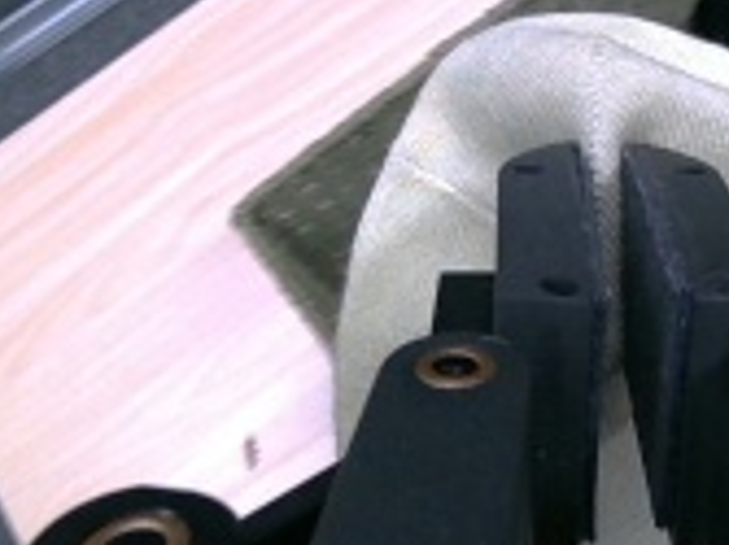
Operator: So how far away from us is the point at [246, 89] in this picture?
Robot: 507 mm
Operator: The point at [72, 333] or the point at [447, 355], which one's closer?
Robot: The point at [447, 355]
Operator: camera distance: the point at [120, 211] less than the point at [320, 246]? Write 1 for yes and 0 for no.
Robot: 0
Operator: How far away does the point at [687, 359] sit from the point where this was shot?
Robot: 81 mm
Operator: What's the range from the camera to the point at [294, 324]?
Robot: 465 mm
Operator: How distant is the point at [72, 333] from the point at [687, 359]?
Robot: 449 mm
Operator: How far do you reckon the point at [120, 211] is from the point at [246, 89]?
Robot: 89 mm
Operator: What distance is there between the point at [294, 324] and the point at [447, 355]?
Robot: 389 mm
